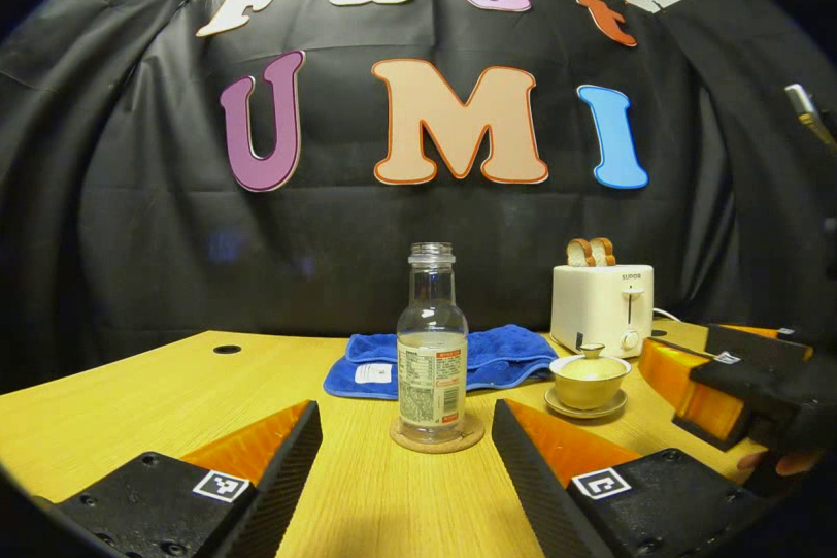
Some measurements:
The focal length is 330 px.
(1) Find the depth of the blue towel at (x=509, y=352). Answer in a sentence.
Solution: The camera sees the blue towel at (x=509, y=352) at a depth of 0.452 metres.
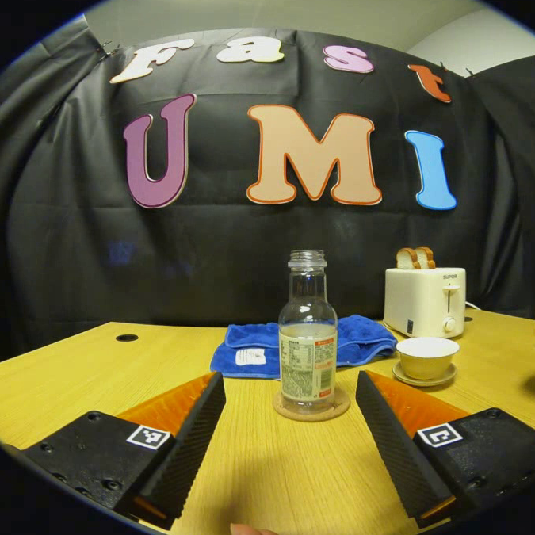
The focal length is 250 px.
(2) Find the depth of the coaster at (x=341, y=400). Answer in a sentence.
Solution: The camera sees the coaster at (x=341, y=400) at a depth of 0.276 metres.
